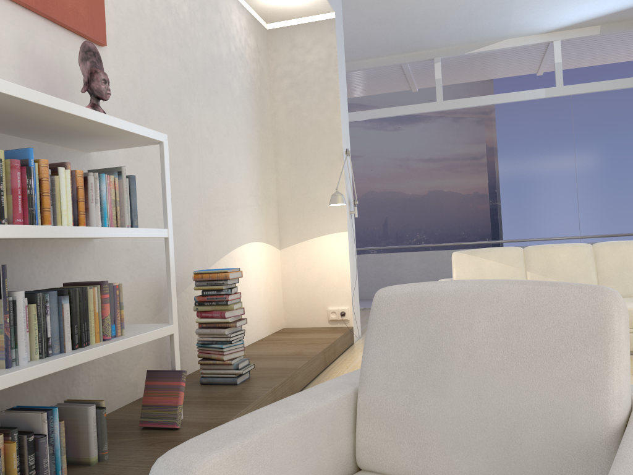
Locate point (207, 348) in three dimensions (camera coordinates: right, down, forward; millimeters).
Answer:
(-671, 682, 3371)

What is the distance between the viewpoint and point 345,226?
5.34 metres

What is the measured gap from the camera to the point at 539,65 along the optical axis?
8297 millimetres

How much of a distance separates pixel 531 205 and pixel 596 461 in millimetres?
6667

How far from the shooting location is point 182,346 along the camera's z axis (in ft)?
11.8

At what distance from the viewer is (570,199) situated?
7.17 m

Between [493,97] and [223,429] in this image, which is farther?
[493,97]

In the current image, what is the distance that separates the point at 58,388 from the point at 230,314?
1079 mm

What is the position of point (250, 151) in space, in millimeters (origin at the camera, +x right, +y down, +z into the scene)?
(-592, -770, 4928)

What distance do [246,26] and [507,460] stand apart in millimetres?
4628

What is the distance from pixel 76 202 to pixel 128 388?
131cm

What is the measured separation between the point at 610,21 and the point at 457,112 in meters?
7.49

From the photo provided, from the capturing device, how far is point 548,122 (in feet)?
23.8

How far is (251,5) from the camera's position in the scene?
5.10 metres

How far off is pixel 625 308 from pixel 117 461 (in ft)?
6.22

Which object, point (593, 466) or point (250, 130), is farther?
point (250, 130)

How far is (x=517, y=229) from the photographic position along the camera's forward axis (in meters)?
7.35

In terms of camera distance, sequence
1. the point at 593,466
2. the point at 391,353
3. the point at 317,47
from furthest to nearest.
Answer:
1. the point at 317,47
2. the point at 391,353
3. the point at 593,466

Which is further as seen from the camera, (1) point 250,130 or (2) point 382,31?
(2) point 382,31

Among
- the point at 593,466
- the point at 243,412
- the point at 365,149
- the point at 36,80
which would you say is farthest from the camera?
the point at 365,149

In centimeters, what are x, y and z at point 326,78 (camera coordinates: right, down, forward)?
(10, -156, 538)

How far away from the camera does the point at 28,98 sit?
1847mm

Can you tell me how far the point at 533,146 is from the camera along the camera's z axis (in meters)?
7.30
